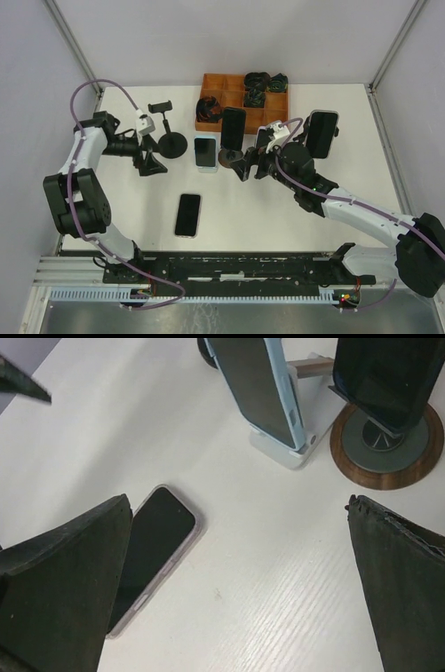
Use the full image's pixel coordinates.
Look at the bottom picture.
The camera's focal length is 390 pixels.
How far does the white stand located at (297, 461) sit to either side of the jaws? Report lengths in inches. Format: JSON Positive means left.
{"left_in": -2.1}

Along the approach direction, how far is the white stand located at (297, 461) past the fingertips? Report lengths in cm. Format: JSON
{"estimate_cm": 14.4}

